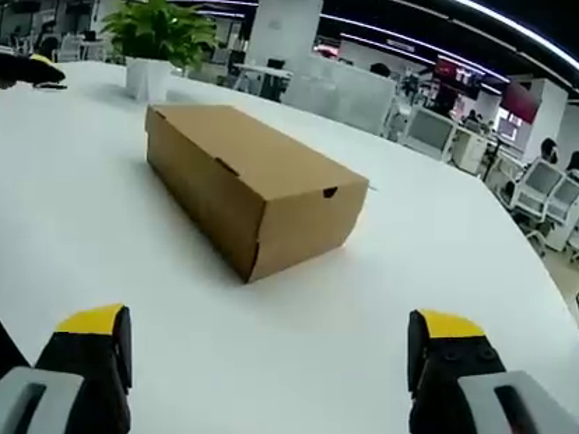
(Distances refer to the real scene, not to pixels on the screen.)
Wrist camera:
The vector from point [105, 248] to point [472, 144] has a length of 515.8 cm.
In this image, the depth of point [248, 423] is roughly 16.0 cm.
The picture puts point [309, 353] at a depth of 22.4 cm.
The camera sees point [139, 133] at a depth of 51.2 cm.
